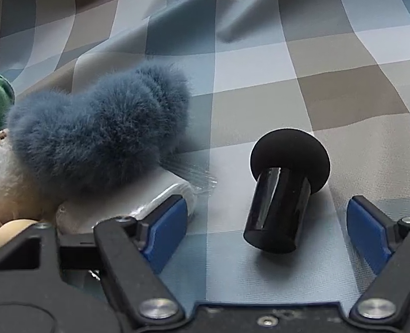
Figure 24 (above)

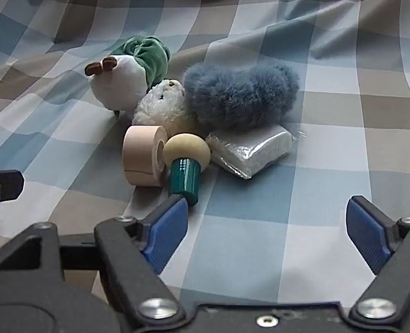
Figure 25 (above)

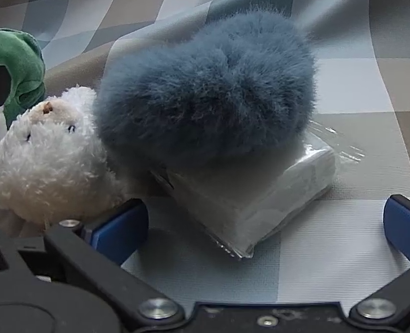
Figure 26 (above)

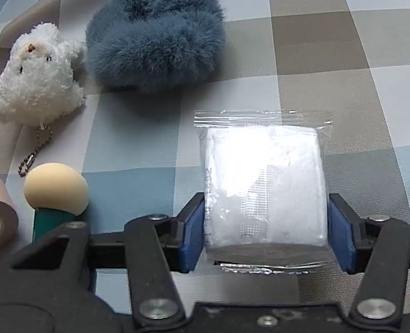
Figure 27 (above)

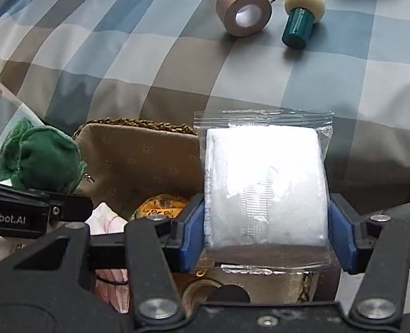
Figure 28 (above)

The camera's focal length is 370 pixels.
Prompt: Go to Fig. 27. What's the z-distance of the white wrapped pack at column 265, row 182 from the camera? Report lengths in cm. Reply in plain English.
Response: 13.3 cm, roughly.

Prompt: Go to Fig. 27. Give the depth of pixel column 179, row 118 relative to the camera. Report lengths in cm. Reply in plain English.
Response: Estimated at 22.8 cm.

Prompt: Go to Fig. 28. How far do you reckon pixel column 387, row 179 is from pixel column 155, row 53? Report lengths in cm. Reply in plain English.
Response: ~24.5 cm

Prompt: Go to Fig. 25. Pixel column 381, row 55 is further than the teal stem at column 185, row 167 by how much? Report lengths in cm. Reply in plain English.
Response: Pixel column 381, row 55 sits 13.7 cm further back.

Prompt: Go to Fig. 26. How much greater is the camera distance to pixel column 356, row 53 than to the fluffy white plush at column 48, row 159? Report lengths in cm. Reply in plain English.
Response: Roughly 8.6 cm farther from the camera.

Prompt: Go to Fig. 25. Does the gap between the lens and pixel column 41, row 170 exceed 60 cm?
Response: No

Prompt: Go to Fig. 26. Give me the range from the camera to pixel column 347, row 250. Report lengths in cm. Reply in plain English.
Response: Somewhere near 13.3 cm.

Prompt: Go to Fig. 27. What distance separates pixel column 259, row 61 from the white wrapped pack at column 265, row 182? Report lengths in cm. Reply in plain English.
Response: I get 13.2 cm.

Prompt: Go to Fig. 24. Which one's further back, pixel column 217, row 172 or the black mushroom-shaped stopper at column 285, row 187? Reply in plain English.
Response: Pixel column 217, row 172.

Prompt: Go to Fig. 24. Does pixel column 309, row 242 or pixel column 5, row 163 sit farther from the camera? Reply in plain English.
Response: Pixel column 5, row 163 is the more distant one.

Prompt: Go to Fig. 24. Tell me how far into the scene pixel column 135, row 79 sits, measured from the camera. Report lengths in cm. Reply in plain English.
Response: It's roughly 17.3 cm from the lens.

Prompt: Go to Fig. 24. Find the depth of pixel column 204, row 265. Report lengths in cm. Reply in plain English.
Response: It's 16.4 cm away.

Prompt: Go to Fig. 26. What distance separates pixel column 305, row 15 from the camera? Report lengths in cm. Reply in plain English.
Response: Approximately 25.1 cm.

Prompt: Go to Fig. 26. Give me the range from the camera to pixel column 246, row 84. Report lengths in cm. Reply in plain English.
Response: Approximately 12.1 cm.

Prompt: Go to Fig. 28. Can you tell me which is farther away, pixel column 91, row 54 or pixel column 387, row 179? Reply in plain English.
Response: It's pixel column 91, row 54.

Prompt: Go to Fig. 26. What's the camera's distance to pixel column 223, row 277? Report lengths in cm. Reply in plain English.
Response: The camera is 13.6 cm from pixel column 223, row 277.

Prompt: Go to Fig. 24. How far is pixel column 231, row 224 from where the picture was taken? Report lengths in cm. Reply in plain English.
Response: Close to 17.7 cm.

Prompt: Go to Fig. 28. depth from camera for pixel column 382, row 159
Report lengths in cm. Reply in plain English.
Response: Depth: 25.6 cm.

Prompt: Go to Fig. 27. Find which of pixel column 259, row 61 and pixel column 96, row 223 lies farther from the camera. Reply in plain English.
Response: Pixel column 259, row 61.

